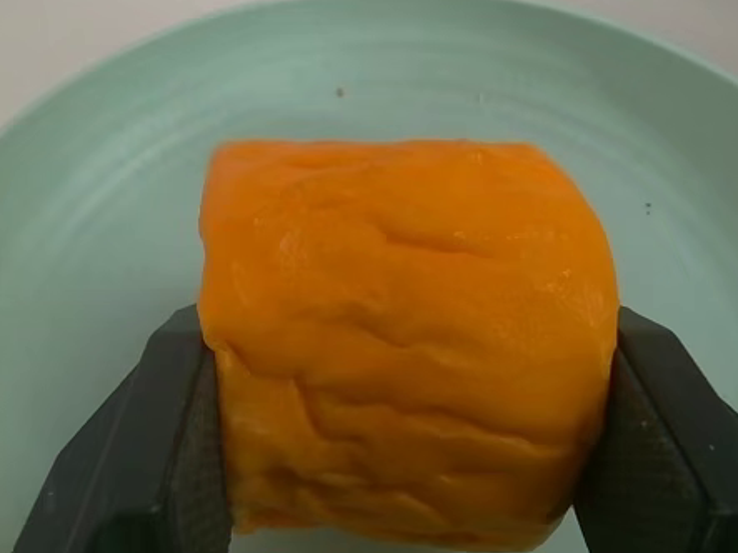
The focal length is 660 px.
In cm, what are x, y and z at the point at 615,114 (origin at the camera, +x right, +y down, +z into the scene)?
(6.1, -4.0, 16.3)

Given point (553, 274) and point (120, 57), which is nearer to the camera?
point (553, 274)

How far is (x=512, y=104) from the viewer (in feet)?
0.556

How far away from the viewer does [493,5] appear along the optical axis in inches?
6.68

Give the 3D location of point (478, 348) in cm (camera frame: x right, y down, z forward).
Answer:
(1.2, 0.8, 7.2)

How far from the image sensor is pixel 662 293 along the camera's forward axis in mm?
142

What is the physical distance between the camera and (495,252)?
7.5 centimetres

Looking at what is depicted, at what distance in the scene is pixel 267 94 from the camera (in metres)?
0.171

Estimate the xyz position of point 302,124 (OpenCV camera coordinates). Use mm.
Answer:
(-17, -40, 170)

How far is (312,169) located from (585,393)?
0.139 feet

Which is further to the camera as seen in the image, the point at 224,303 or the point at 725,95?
the point at 725,95

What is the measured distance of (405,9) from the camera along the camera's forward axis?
6.79 inches

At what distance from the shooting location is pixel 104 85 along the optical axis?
161 millimetres

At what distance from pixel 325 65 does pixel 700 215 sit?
0.099 m

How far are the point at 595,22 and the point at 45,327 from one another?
0.148 m

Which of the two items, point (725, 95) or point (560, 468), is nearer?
point (560, 468)

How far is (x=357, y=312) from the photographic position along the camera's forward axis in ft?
0.239

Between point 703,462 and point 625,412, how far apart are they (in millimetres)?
11

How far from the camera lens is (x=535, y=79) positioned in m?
0.169

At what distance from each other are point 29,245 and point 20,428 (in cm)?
4.3
